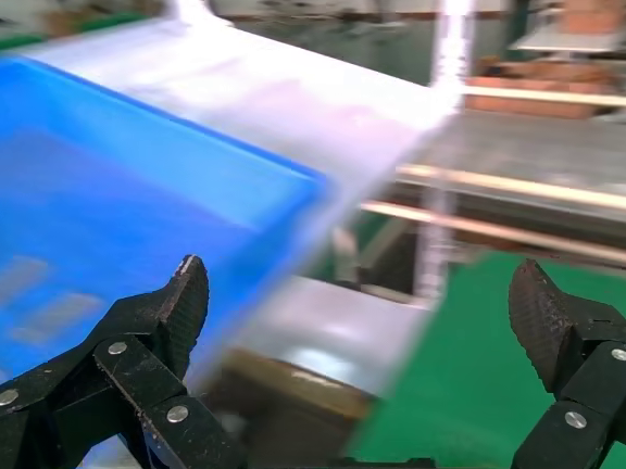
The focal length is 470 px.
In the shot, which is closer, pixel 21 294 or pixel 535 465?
pixel 535 465

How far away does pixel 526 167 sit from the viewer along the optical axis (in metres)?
1.120

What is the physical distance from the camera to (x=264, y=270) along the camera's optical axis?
1.075 feet

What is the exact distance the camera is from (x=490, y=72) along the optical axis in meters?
1.893

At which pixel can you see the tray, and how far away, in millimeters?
(4, 197), 396 millimeters

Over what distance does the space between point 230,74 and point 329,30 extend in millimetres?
5386

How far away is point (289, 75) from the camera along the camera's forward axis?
690mm

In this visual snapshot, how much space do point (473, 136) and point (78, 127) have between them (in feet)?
3.664

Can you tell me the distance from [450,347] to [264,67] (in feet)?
1.596

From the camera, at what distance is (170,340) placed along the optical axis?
0.122 metres

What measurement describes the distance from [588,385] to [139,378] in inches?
3.61

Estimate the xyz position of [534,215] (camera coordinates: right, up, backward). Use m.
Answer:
(0.502, 0.043, -1.048)

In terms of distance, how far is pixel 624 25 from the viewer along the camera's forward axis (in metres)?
3.630

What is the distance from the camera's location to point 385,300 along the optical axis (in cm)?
97.2

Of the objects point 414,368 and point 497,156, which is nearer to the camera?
point 414,368

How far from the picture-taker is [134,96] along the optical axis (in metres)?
0.604

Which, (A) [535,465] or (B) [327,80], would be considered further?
(B) [327,80]

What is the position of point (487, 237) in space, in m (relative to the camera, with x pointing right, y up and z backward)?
(0.412, -0.007, -1.097)
